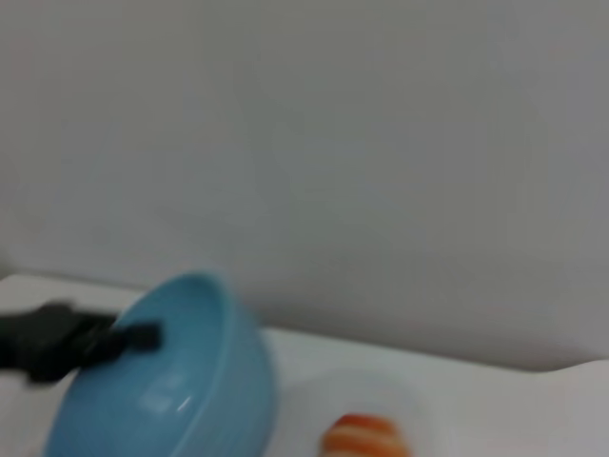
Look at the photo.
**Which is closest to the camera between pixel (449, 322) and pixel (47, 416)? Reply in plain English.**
Pixel (449, 322), it seems.

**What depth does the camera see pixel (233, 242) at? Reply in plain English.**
Estimated at 54.4 centimetres.

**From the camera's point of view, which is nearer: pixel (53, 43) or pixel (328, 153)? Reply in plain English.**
I'd say pixel (328, 153).

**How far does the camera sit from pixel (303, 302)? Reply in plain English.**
About 55.1 centimetres from the camera.

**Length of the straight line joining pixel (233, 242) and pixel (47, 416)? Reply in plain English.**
They're about 24.3 centimetres apart.

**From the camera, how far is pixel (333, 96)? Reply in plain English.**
Close to 36.6 centimetres.

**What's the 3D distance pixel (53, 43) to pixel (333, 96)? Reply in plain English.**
It comes to 26.7 centimetres.

